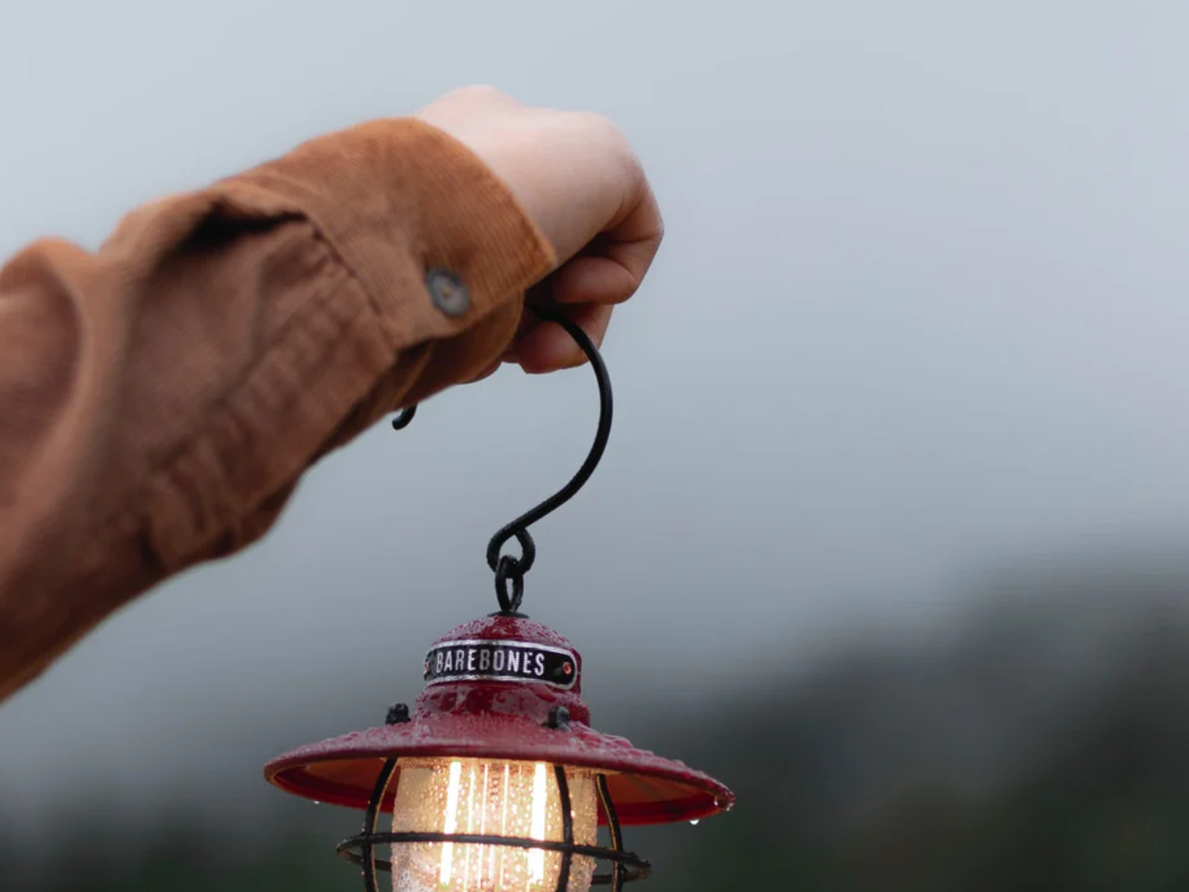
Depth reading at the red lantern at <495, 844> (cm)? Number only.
65.5
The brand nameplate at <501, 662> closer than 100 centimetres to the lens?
yes
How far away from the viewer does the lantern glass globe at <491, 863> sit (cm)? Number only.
67.1
